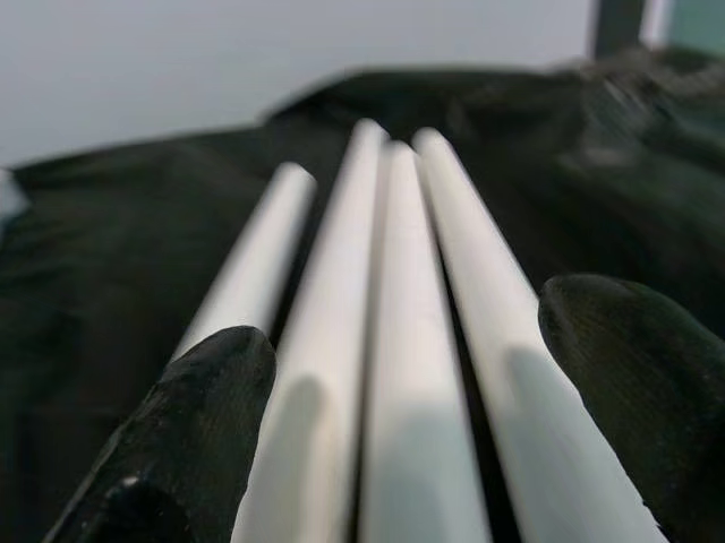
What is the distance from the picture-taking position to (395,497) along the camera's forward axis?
11.6 cm

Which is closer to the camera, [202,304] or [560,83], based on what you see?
[202,304]

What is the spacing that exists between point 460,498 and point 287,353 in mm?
72

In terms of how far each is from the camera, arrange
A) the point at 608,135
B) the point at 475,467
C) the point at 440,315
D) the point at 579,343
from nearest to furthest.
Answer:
the point at 579,343 < the point at 475,467 < the point at 440,315 < the point at 608,135

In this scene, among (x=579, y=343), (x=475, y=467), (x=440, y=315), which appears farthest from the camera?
(x=440, y=315)

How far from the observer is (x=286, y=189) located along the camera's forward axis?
27.3cm

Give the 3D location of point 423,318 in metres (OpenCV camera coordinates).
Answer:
(0.021, 0.019, 0.171)

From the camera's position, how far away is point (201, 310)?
0.677ft

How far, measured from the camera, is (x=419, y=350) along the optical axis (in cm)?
15.6

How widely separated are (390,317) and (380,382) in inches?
1.21

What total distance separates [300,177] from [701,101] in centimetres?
24.7

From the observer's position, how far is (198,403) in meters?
0.07

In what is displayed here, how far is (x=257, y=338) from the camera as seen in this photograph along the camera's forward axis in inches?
3.90

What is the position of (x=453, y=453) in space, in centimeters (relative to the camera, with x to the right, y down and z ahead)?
(2.3, 5.0, 12.4)

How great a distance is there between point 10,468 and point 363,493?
126mm

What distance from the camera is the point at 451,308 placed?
0.19 metres

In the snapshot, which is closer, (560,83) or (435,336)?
(435,336)

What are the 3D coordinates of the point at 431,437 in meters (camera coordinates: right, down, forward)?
(0.018, 0.047, 0.128)

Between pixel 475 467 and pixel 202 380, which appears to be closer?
pixel 202 380

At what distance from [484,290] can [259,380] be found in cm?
10.8

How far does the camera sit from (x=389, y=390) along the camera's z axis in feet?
0.47

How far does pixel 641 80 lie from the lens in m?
0.30
